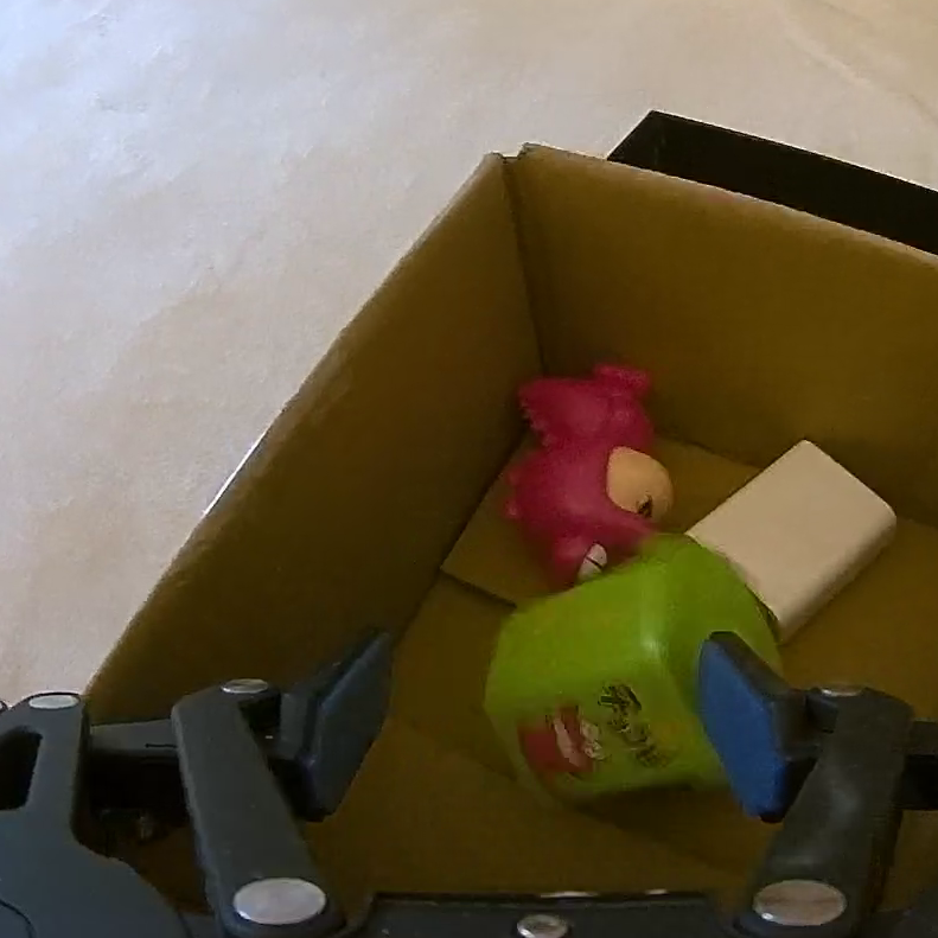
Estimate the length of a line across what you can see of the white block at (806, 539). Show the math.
Physical size: about 3.4 cm
Endpoints: (753, 480), (846, 582)
Size in the image = sqrt((846 - 753)^2 + (582 - 480)^2) = 138 px
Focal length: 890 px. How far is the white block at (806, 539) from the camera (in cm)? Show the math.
Distance from the camera = focal length * physical size / size in the image = 890 * 3.4 / 138 = 21.9 cm
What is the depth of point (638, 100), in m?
0.356
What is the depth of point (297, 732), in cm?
9.3
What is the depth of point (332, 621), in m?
0.194
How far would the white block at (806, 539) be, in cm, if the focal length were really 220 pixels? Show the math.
Distance from the camera = focal length * physical size / size in the image = 220 * 3.4 / 138 = 5.4 cm
